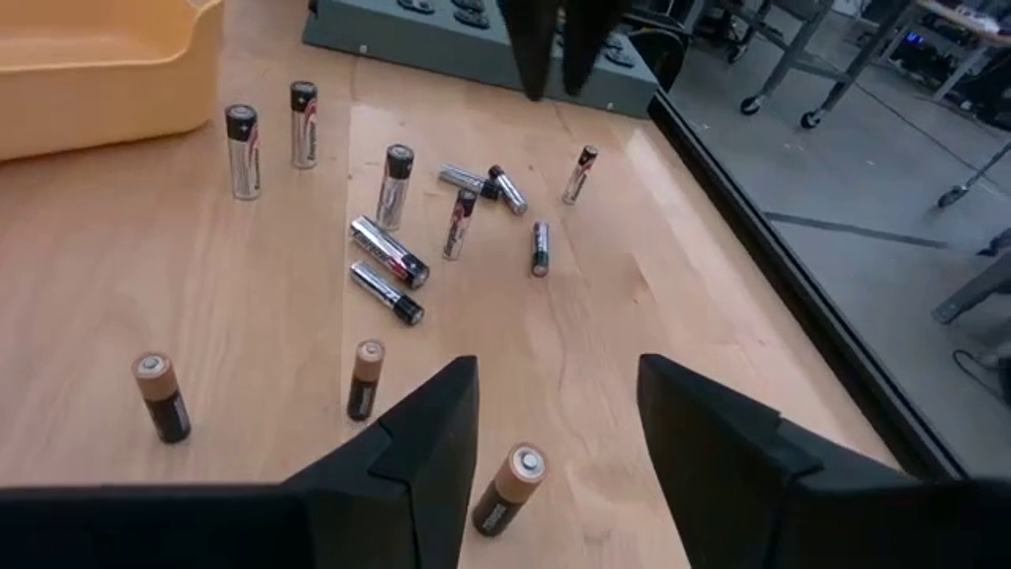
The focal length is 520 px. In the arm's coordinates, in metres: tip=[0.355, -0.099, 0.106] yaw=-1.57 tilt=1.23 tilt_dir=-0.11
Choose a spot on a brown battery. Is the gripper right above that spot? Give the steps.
Brown battery: pixel (509, 486)
Where the gripper would land: (444, 568)
Error right in the image ≈ 0.012 m
Error up in the image ≈ 0.013 m
Image right, in the arm's axes = (cos(yaw), sin(yaw)) = (cos(-1.57), sin(-1.57)) = (0.001, -1.000)
Image up, in the arm's axes = (-sin(yaw), cos(yaw)) = (1.000, 0.001)
Move = error right × image right + error up × image up = 0.012 × (0.001, -1.000) + 0.013 × (1.000, 0.001) = (0.013, -0.012) m
Target = tip + move = (0.355, -0.099) + (0.013, -0.012) = (0.368, -0.111) m
Length of the move = √(0.013² + (-0.012)²) = 0.018 m
Lined up (within 0.02 m)? 0.018 < 0.02, so yes
